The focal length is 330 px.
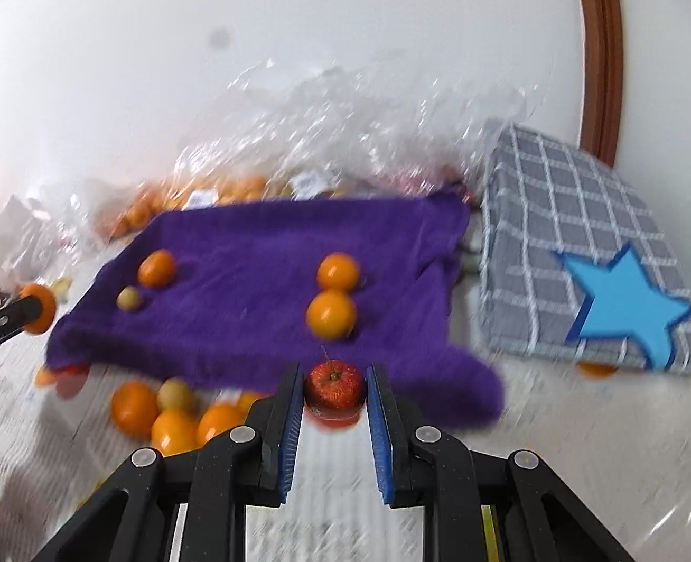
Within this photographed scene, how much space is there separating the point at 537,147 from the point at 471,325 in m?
0.268

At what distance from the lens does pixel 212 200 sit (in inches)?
15.87

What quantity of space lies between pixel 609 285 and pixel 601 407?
0.117 m

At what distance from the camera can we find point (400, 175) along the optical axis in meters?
0.372

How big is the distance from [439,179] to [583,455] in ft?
1.012

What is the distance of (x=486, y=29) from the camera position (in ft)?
1.166

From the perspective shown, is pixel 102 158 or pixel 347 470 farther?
pixel 102 158

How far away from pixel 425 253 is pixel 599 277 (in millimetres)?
172

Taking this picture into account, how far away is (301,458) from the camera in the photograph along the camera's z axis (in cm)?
17.0

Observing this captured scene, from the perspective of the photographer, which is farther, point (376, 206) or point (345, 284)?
point (376, 206)

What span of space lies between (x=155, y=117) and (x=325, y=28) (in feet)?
1.033

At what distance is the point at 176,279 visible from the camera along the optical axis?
0.311m

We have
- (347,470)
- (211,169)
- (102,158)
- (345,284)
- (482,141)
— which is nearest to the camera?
(347,470)

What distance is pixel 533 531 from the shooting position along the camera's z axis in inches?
1.59

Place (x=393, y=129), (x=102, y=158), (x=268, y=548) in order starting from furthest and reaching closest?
(x=102, y=158) → (x=393, y=129) → (x=268, y=548)

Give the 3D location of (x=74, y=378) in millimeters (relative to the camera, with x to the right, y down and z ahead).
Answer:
(-253, 90, 216)

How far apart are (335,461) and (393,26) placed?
52.4 centimetres

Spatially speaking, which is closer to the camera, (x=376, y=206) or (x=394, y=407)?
(x=394, y=407)

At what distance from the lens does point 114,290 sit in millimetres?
285

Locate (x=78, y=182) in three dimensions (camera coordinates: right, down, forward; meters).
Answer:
(-0.374, -0.142, 0.328)

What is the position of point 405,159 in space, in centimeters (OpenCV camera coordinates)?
(7.2, -14.5, 36.6)

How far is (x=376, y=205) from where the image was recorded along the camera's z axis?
333mm

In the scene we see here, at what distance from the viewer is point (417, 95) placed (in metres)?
0.301
